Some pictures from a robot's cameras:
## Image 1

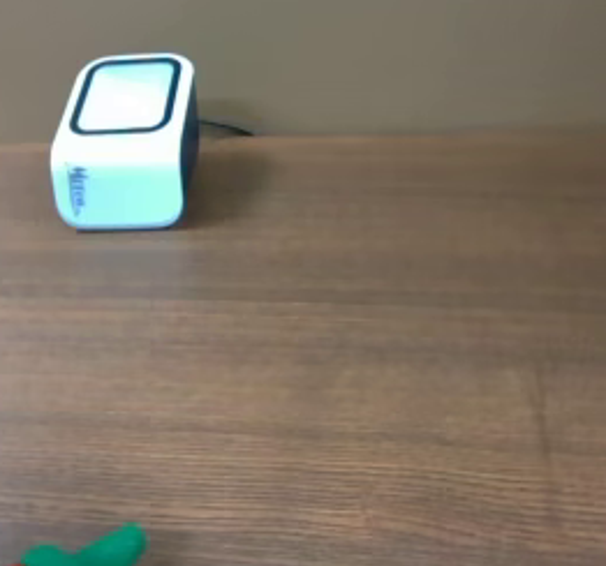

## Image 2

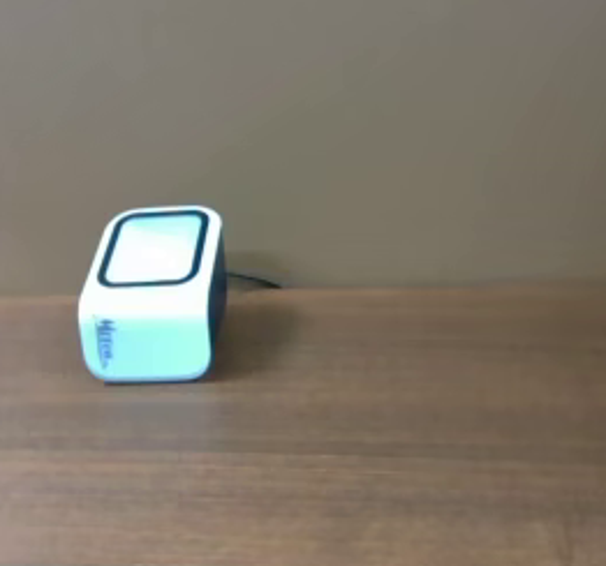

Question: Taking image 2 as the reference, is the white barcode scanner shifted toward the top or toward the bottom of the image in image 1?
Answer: Toward the top.

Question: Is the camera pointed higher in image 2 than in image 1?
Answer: Yes.

